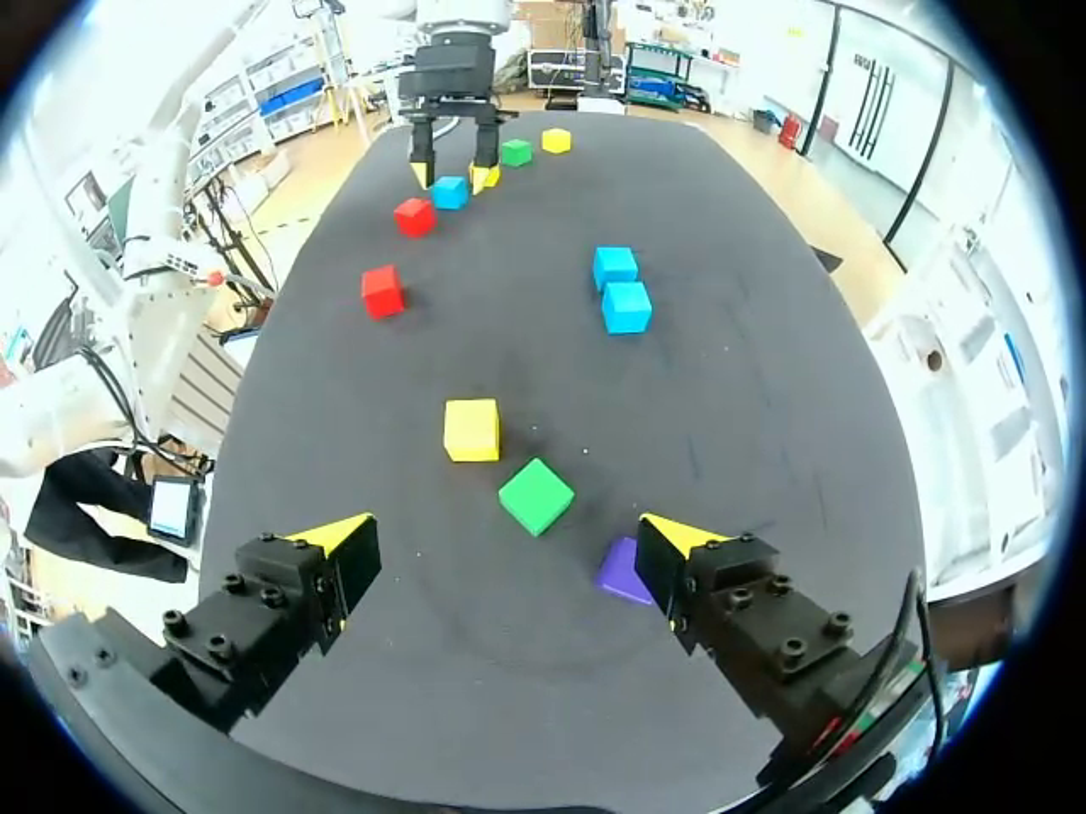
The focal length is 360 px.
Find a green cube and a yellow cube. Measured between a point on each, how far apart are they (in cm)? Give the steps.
Green cube: pixel (538, 496), depth: about 18.7 cm
Yellow cube: pixel (472, 429), depth: about 20.7 cm
Difference in the image plane: about 5.1 cm
Depth difference = 20.7 - 18.7 = 2.0 cm
Straight-line distance = sqrt(difference in the image plane^2 + depth difference^2) = sqrt(5.1^2 + 2.0^2) = 5.5 cm
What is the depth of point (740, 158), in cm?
215.0
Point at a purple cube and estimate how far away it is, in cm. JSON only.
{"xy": [623, 572], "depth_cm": 16.4}
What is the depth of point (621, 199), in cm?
37.5
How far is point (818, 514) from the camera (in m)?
0.19
